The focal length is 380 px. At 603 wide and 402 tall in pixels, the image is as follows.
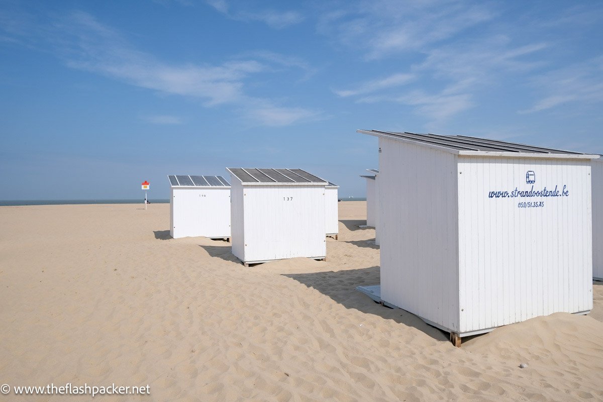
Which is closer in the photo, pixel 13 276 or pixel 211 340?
pixel 211 340

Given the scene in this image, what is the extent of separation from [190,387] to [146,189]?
2810 centimetres

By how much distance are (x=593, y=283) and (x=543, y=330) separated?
179 inches

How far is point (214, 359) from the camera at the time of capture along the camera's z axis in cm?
473

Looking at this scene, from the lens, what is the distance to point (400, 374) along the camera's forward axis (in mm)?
4348

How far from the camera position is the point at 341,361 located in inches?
185

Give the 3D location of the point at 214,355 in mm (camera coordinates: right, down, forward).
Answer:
(-1103, 1960, 4867)

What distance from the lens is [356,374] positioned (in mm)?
4344

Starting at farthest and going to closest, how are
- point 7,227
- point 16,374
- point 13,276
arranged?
point 7,227, point 13,276, point 16,374

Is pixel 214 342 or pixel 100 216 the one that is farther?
pixel 100 216

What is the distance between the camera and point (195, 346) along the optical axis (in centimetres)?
511

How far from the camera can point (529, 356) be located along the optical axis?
483 cm

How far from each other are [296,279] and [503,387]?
18.1 feet

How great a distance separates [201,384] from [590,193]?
21.3 ft

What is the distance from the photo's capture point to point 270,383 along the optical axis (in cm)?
414

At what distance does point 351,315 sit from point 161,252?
27.2 feet

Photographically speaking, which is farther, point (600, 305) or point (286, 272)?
point (286, 272)

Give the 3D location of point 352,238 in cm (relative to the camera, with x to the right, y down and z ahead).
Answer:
(244, 181, 1848)

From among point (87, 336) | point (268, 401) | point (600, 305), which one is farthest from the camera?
point (600, 305)

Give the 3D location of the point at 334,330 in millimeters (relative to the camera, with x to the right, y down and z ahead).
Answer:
(492, 1935, 5719)

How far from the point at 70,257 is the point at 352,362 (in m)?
10.9

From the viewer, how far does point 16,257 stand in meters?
12.5

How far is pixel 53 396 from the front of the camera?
4.10m
